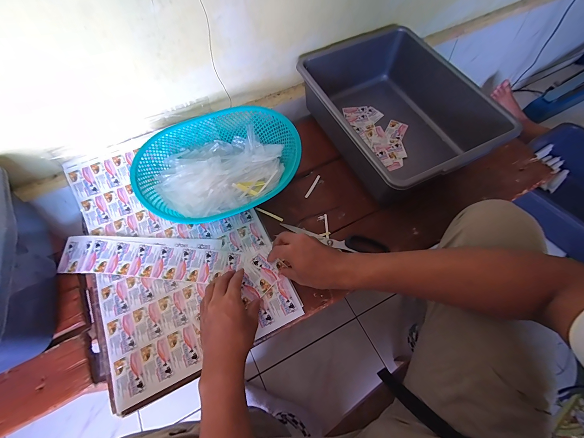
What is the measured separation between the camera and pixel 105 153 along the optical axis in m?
0.57

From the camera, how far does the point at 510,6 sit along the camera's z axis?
31.35 inches

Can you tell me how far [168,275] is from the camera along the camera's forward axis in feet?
1.62

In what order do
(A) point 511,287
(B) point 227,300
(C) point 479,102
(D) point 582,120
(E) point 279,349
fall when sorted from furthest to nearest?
1. (D) point 582,120
2. (E) point 279,349
3. (C) point 479,102
4. (B) point 227,300
5. (A) point 511,287

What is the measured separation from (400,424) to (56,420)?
81.4 cm

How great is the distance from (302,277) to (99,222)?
0.44 metres

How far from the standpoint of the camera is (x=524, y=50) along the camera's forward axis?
963 millimetres

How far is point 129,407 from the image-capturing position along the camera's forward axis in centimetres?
40.5

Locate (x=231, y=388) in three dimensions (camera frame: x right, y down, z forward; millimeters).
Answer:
(-75, 209, 321)

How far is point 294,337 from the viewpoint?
73.7cm

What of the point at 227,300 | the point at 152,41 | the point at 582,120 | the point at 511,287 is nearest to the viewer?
the point at 511,287

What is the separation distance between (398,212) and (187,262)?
438mm

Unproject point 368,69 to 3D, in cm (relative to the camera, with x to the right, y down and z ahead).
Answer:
(19.7, -38.4, 66.9)

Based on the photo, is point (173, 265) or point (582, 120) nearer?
point (173, 265)

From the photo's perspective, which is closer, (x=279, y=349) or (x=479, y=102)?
(x=479, y=102)

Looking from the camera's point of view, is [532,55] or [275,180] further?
[532,55]

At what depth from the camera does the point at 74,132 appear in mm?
528

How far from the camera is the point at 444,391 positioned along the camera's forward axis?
0.39 metres

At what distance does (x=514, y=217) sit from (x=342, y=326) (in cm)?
51.4

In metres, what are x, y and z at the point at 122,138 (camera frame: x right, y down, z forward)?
(-0.363, -0.173, 0.557)

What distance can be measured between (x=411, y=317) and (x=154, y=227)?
2.128ft

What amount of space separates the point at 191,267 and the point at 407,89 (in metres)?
0.67

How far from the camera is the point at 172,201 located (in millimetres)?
487
